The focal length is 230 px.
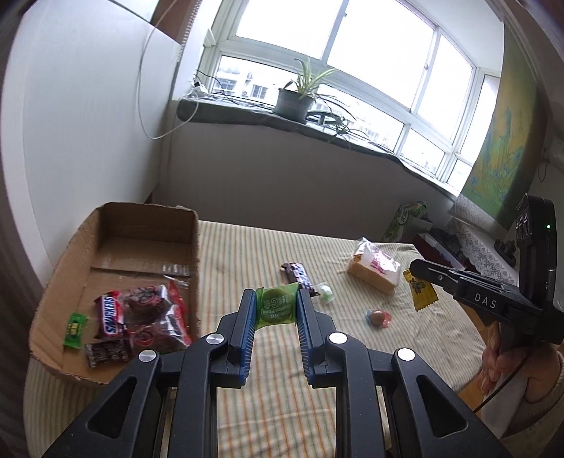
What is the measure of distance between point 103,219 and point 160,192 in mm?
549

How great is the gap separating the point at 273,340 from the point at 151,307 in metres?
0.147

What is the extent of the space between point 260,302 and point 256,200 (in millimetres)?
761

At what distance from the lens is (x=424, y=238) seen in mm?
953

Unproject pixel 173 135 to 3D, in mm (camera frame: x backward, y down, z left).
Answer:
(-661, -324, 368)

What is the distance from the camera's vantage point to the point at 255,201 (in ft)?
2.811

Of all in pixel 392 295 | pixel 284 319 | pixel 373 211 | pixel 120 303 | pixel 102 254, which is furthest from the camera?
pixel 373 211

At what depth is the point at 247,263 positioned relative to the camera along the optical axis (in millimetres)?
353

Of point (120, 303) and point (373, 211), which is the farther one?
point (373, 211)

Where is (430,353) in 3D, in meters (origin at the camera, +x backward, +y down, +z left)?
(-0.282, 0.210, -0.258)

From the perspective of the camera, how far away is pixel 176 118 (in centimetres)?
62.8

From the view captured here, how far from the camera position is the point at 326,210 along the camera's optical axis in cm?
94.5

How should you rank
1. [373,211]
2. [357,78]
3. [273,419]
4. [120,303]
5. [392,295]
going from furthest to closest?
[357,78]
[373,211]
[392,295]
[120,303]
[273,419]

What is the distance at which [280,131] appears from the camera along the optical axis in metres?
0.730

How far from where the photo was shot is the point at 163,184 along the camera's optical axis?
75.2 centimetres

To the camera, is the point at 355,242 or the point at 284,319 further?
the point at 355,242

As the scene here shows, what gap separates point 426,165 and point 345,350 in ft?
7.648

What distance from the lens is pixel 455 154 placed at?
67.15 inches

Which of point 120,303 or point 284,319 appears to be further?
point 120,303

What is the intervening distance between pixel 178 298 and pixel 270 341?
120 mm

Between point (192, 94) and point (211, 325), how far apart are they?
3.098ft

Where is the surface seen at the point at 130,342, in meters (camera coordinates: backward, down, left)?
(-0.164, 0.111, 0.150)

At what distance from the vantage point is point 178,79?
58.3cm
